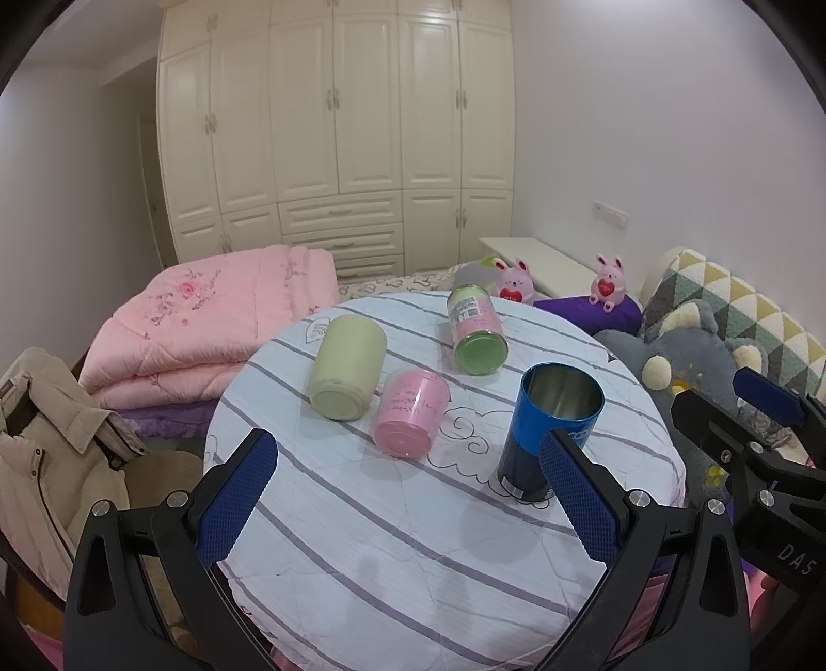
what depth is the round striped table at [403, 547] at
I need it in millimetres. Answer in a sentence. In this image, the depth of the round striped table at [403, 547] is roughly 210 millimetres.
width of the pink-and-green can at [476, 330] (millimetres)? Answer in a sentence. The width across the pink-and-green can at [476, 330] works out to 61 millimetres.
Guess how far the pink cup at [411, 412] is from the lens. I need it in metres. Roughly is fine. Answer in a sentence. The camera is separated from the pink cup at [411, 412] by 0.27 metres.
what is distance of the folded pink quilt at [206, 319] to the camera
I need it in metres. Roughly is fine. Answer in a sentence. From the viewpoint of this photo, the folded pink quilt at [206, 319] is 0.84 metres away.
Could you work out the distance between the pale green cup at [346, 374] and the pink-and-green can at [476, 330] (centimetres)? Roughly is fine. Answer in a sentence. Measured in 3D, the distance from the pale green cup at [346, 374] to the pink-and-green can at [476, 330] is 16 centimetres.
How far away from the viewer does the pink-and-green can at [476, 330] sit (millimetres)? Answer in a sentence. Measured from the camera, the pink-and-green can at [476, 330] is 364 millimetres away.
